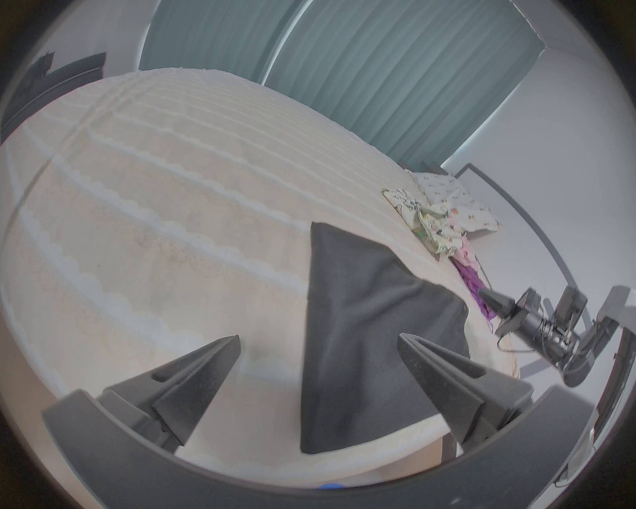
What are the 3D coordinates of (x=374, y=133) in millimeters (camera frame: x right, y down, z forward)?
(512, -1067, 1279)

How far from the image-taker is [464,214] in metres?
0.78

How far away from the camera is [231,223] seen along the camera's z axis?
0.511ft

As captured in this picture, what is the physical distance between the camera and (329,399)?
3.99 inches

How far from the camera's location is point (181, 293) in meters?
0.10

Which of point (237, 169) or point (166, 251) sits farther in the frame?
point (237, 169)

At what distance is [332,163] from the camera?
39.3cm

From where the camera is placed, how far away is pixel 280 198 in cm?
21.6

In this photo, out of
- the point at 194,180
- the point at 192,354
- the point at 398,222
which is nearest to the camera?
the point at 192,354

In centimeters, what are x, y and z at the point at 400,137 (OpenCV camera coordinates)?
(75.9, -105.9, 127.3)

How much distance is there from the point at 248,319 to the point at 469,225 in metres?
1.13

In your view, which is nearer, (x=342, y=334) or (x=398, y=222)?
(x=342, y=334)

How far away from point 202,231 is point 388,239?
294 mm

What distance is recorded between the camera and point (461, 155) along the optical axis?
45.03 inches

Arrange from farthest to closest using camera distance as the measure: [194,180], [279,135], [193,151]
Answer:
[279,135] → [193,151] → [194,180]

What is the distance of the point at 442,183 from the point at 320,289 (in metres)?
1.39

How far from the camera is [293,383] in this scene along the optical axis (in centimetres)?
10.4

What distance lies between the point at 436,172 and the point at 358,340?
1.74m

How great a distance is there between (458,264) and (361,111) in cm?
140.0

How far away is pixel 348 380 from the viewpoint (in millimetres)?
114

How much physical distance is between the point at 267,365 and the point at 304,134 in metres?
0.55

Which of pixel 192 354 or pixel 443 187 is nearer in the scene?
pixel 192 354

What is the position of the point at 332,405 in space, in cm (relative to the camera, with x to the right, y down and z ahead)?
(1.2, 11.0, 10.0)
